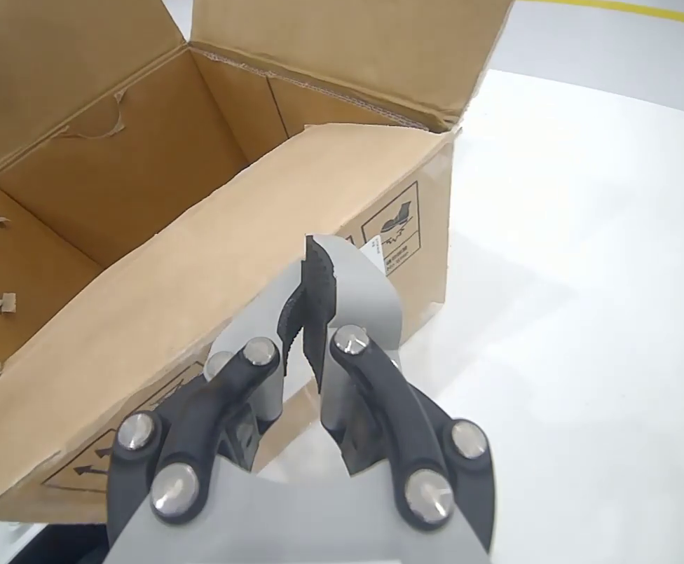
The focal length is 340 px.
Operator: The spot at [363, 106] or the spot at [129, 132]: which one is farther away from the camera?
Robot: Of the spot at [363, 106] and the spot at [129, 132], the camera is farther from the spot at [129, 132].
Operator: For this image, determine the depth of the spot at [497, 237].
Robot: In camera coordinates, the spot at [497, 237] has a depth of 299 millimeters.
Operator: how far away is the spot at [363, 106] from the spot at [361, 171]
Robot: The direct distance between the spot at [361, 171] and the spot at [363, 106] works out to 52 millimeters.
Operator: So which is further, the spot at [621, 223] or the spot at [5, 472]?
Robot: Between the spot at [621, 223] and the spot at [5, 472], the more distant from the lens is the spot at [621, 223].
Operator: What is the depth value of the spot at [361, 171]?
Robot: Measured from the camera, the spot at [361, 171] is 155 millimeters away.
